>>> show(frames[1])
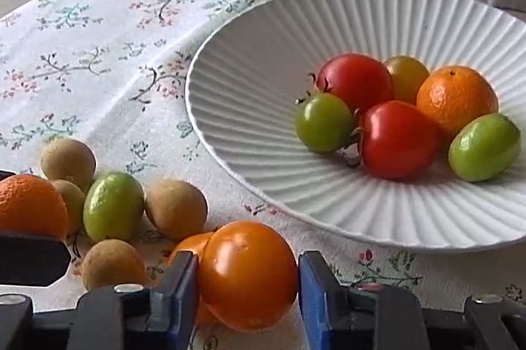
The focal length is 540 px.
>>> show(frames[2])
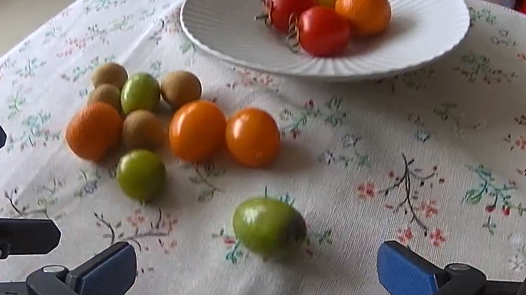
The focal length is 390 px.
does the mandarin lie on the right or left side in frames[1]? right
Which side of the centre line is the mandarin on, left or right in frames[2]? left
